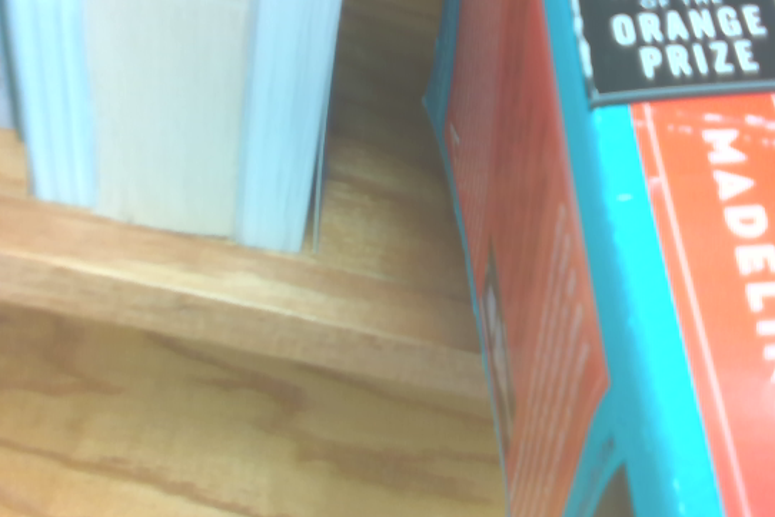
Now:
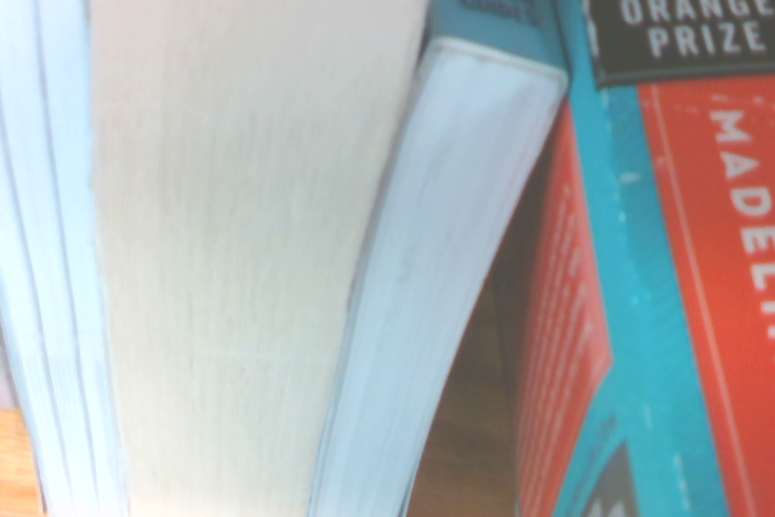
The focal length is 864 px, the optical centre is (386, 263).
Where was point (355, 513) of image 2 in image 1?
[273, 192]
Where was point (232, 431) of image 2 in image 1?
[172, 88]
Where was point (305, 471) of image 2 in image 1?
[230, 139]
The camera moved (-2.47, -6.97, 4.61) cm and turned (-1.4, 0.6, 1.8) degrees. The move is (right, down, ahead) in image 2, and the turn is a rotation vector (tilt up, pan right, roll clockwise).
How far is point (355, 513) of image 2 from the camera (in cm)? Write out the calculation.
Same point in image 1: (273, 192)
Lens distortion: small
Without the rotation = (273, 192) rotated by (1.4, -0.6, -1.8) degrees = (261, 174)
Parallax in y = 174 - 513 = -339 px
Pixels from centre = 174 - 263 = -89 px
Depth = (focal length * move down - pixels from centre * move ahead) / parallax = (864 * (-6.97) - (-89) * 4.61) / (-339) = (-6022.08 - (-410.29)) / (-339) = -5611.79 / (-339) = 16.6 cm
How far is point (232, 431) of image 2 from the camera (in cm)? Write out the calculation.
Same point in image 1: (172, 88)
Lens distortion: small
Without the rotation = (172, 88) rotated by (1.4, -0.6, -1.8) degrees = (155, 72)
Parallax in y = 72 - 431 = -359 px
Pixels from centre = 72 - 263 = -191 px
Depth = (focal length * move down - pixels from centre * move ahead) / parallax = (864 * (-6.97) - (-191) * 4.61) / (-359) = (-6022.08 - (-880.51)) / (-359) = -5141.57 / (-359) = 14.3 cm
